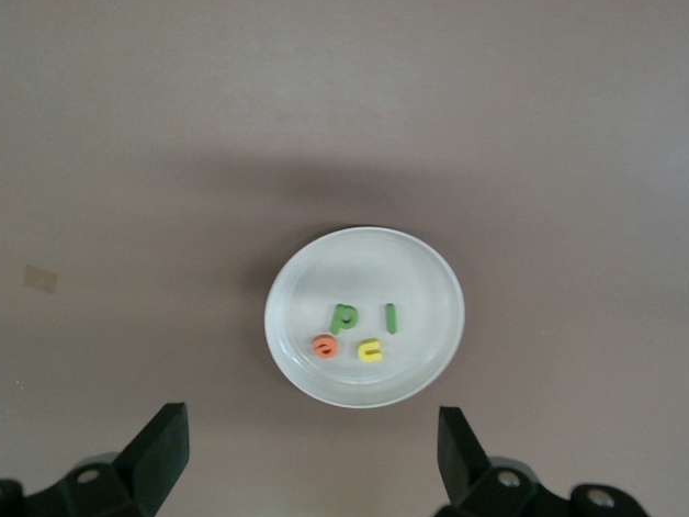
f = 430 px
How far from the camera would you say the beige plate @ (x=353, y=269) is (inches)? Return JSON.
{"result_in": 16.9}
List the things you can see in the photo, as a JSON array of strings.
["white plate", "green letter-shaped piece like a p", "green bar-shaped piece", "orange letter-shaped piece", "yellow letter-shaped piece", "small tan square mark on the surface", "black gripper fingers"]
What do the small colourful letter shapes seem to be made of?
Plastic or foam
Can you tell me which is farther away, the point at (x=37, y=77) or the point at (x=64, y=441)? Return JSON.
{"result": "point at (x=64, y=441)"}
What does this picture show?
A round white plate holding four small colourful letter-shaped pieces sits on a plain pale surface, with black gripper fingers at the bottom edge of the view.
